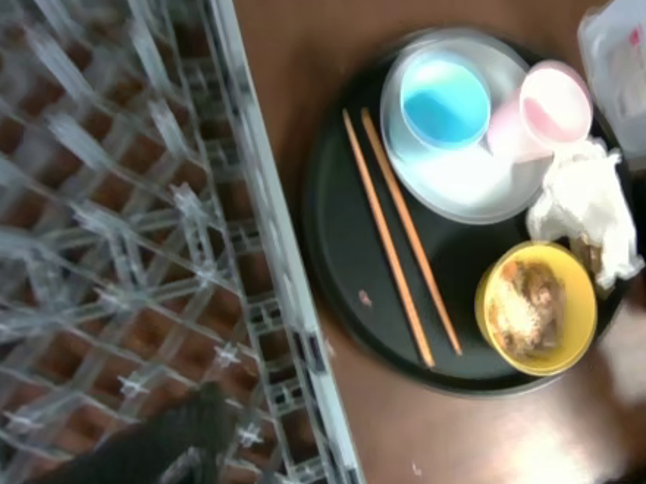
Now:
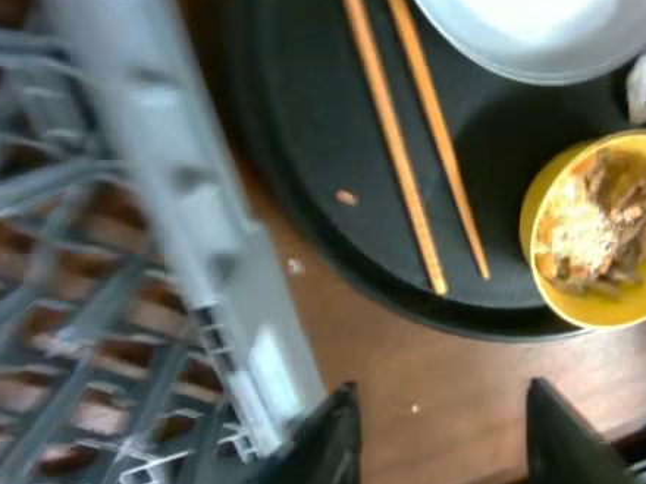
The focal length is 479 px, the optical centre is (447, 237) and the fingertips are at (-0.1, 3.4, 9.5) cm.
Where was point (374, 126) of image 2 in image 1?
[381, 253]
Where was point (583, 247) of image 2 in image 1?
[520, 325]
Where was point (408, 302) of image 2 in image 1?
[410, 371]
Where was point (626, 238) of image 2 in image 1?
[545, 317]
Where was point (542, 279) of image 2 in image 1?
[497, 347]
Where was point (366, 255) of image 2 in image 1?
[381, 341]
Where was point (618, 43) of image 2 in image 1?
[517, 200]
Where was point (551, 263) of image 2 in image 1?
[501, 338]
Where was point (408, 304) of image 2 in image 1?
[410, 372]
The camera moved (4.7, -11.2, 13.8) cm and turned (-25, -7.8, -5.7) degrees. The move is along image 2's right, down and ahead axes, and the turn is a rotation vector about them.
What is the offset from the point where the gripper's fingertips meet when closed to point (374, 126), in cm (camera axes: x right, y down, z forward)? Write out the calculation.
Match in image 1: (381, 253)
Lens distortion: small
Corrected for the turn = (381, 253) rotated by (25, 7.8, 5.7) degrees = (454, 30)
Parallax in y = 30 - 126 = -96 px
Pixels from centre = 30 - 237 = -207 px
Depth = (focal length * move down - pixels from centre * move ahead) / parallax = (479 * (-11.2) - (-207) * 13.8) / (-96) = (-5364.8 - (-2856.6)) / (-96) = -2508.2 / (-96) = 26.1 cm
Right of the camera = (x - centre x) * depth / focal length = (374 - 447) * 26.1 / 479 = -4.0 cm
Down from the camera = (y - centre y) * depth / focal length = (126 - 237) * 26.1 / 479 = -6.0 cm
From the fingertips = (right, down, depth) - fingertips = (-4.0, -6.0, 26.1) - (-0.1, 3.4, 9.5) = (-3.9, -9.4, 16.6) cm
If I closed now, would that point be between the fingertips? no
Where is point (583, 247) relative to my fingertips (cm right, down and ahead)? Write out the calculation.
Match in image 1: (520, 325)
Lens distortion: small
Corrected for the turn = (520, 325) rotated by (25, 7.8, 5.7) degrees = (592, 123)
Parallax in y = 123 - 247 = -124 px
Pixels from centre = 123 - 237 = -114 px
Depth = (focal length * move down - pixels from centre * move ahead) / parallax = (479 * (-11.2) - (-114) * 13.8) / (-124) = (-5364.8 - (-1573.2)) / (-124) = -3791.6 / (-124) = 30.6 cm
Right of the camera = (x - centre x) * depth / focal length = (583 - 447) * 30.6 / 479 = 8.7 cm
Down from the camera = (y - centre y) * depth / focal length = (247 - 237) * 30.6 / 479 = 0.6 cm
From the fingertips = (right, down, depth) - fingertips = (8.7, 0.6, 30.6) - (-0.1, 3.4, 9.5) = (8.8, -2.8, 21.1) cm
If I closed now, would that point be between the fingertips? no
